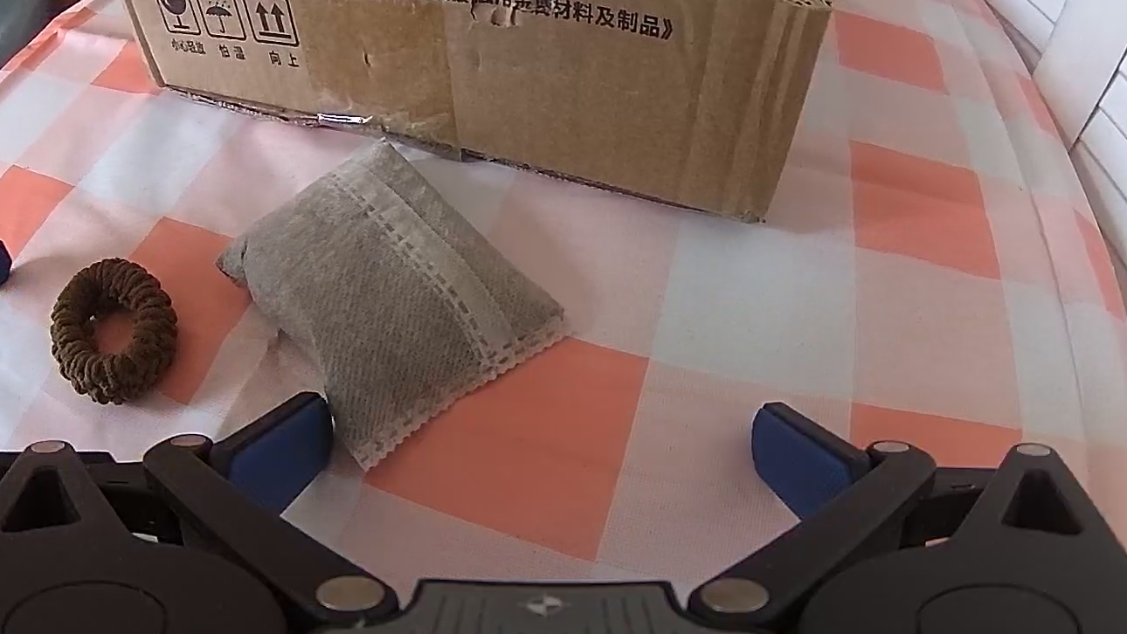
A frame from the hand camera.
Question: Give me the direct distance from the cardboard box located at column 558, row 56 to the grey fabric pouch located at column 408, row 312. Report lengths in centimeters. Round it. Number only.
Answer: 8

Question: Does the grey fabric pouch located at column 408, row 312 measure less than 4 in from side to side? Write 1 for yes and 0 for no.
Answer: 1

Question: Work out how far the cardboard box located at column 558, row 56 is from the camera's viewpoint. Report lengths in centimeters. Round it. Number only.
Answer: 17

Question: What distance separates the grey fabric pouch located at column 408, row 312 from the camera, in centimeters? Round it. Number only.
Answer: 16

